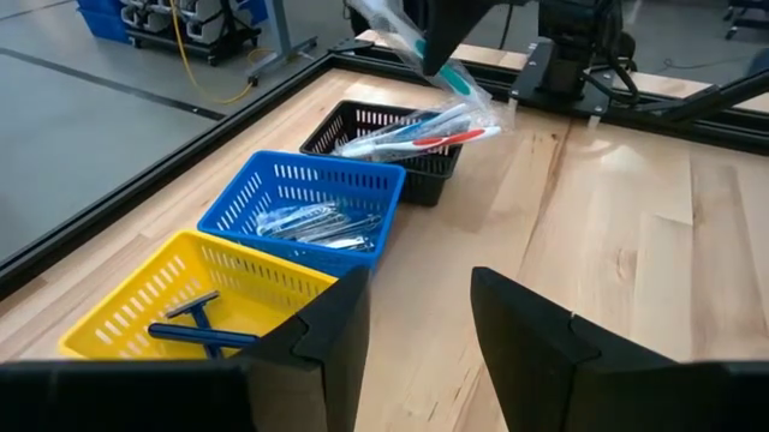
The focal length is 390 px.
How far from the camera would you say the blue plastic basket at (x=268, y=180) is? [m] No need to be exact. 0.40
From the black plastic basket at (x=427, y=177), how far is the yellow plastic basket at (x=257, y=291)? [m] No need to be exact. 0.18
